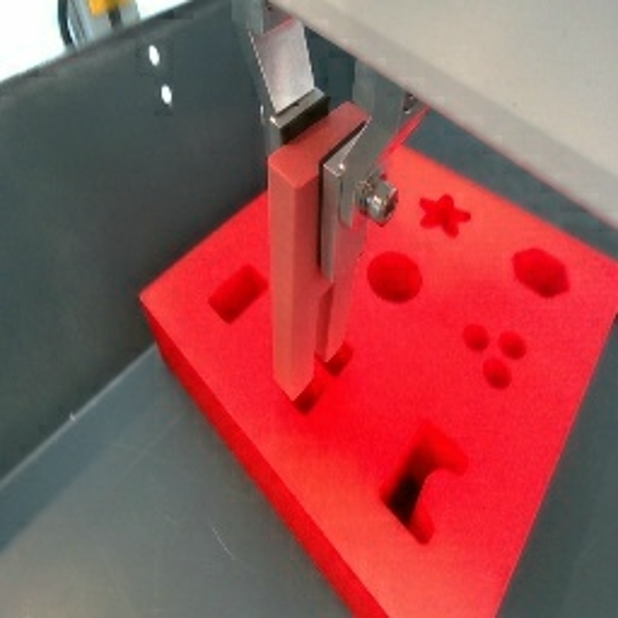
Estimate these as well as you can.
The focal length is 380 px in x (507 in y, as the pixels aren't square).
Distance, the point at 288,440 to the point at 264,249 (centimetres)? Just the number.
11.2

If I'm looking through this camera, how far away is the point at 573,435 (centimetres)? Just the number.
23.9

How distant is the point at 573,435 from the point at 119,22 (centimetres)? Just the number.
37.9

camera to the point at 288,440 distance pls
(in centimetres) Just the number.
19.0

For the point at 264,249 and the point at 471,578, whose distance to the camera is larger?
point at 264,249

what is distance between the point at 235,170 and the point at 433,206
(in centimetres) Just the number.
16.0

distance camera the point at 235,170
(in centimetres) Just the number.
31.1

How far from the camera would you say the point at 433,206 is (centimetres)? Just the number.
28.8

